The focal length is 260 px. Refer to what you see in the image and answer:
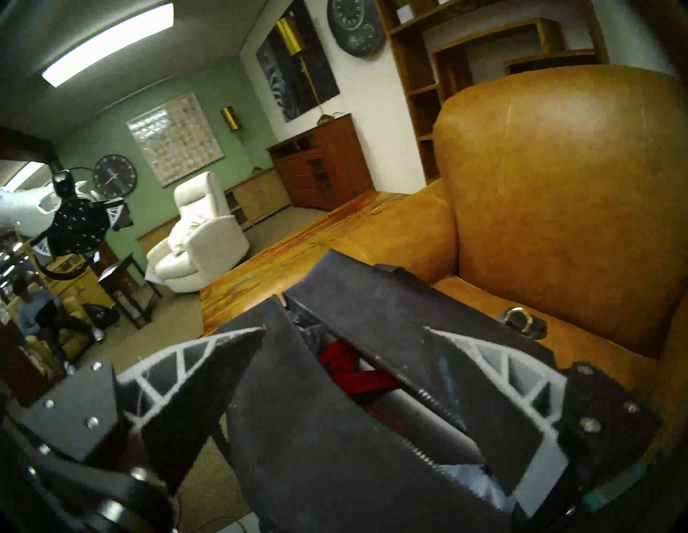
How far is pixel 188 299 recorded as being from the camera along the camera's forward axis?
8.544 ft

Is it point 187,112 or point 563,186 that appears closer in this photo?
point 563,186

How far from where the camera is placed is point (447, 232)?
0.683m

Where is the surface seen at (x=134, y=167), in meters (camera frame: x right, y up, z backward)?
(-2.929, 1.332, -3.309)

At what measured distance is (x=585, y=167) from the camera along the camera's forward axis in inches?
14.77

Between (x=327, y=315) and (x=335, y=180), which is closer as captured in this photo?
(x=327, y=315)

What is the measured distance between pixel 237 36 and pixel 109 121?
7.026 feet

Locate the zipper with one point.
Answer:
[426,395]

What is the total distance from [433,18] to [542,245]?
57.02 inches

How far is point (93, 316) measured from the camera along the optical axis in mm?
2796

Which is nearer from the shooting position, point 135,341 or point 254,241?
point 135,341

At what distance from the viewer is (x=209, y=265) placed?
2383 millimetres

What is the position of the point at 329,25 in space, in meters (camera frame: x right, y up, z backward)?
(-0.093, 1.948, -1.890)

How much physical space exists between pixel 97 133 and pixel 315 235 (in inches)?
157.01

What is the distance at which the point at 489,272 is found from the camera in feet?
1.925

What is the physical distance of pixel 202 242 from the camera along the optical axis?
231.7 centimetres

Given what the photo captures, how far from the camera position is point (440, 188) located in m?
0.769

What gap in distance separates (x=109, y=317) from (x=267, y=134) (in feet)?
11.305
